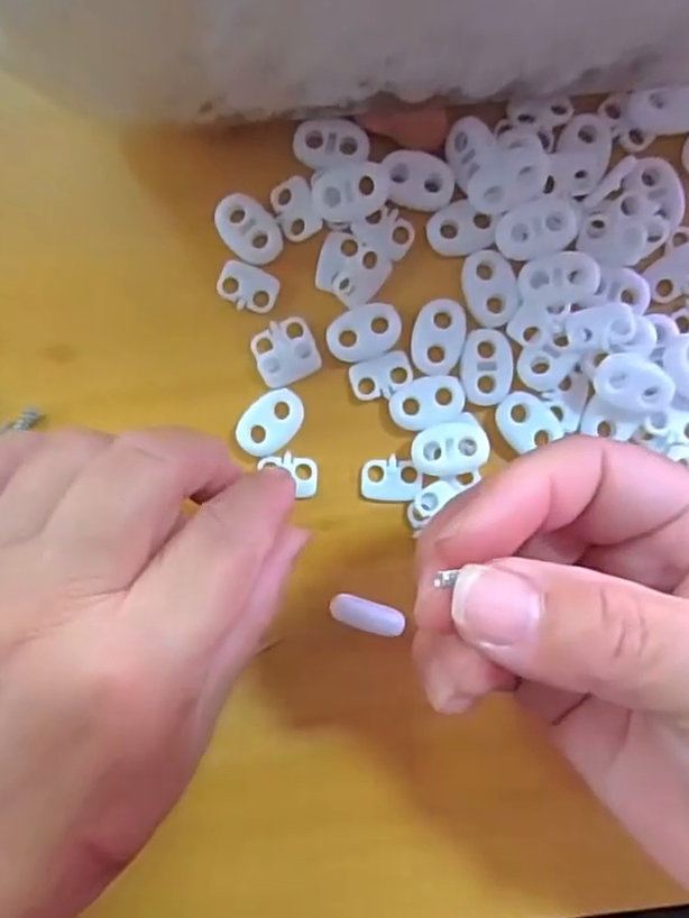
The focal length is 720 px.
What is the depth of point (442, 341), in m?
0.210
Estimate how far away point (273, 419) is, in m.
0.215
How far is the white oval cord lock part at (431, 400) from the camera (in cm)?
21.3
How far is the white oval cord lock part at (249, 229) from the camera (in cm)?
21.4
